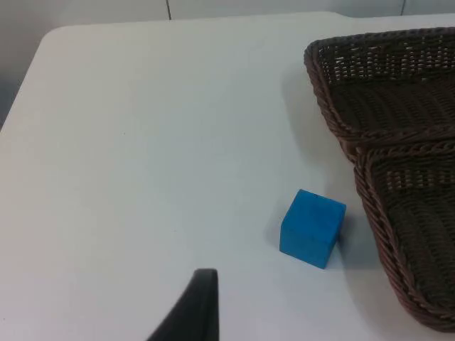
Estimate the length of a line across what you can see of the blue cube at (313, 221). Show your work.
True size: about 6.7 cm
Edges: (298, 258), (324, 197)
Size in pixels = sqrt((324 - 298)^2 + (258 - 197)^2) = 66 px
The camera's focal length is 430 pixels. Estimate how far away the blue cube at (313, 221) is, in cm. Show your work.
Distance from the camera = focal length * true size / size in pixels = 430 * 6.7 / 66 = 43.7 cm
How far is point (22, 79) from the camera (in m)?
0.83
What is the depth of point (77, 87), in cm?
64.2
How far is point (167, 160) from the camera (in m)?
0.54
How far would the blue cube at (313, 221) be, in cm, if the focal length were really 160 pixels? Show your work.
Distance from the camera = focal length * true size / size in pixels = 160 * 6.7 / 66 = 16.2 cm
